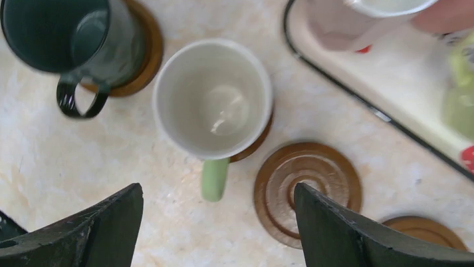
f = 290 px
In a mirror-image copy of this picture, where would the green handle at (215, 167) be relative to the green cup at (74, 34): left or right? Answer: Left.
If the image gets a direction arrow showing which way the gripper must move to reach the green cup, does it point left or right? Answer: Left.
